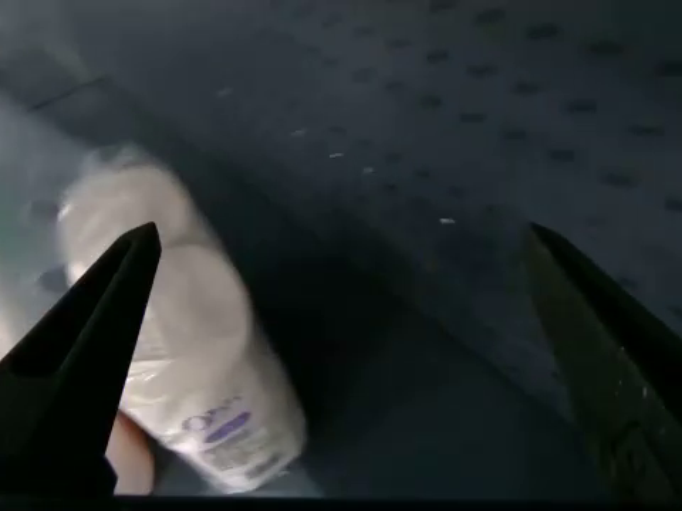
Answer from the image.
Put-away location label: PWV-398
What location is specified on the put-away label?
The put-away label specifies location PWV-398.
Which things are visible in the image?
A white package with printed lettering, a partly visible pinkish-orange object, a dark perforated surface and two dark gripper jaws
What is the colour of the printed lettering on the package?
The printed lettering on the package is purple.
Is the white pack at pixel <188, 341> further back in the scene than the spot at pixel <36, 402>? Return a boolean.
true
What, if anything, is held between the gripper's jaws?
Nothing
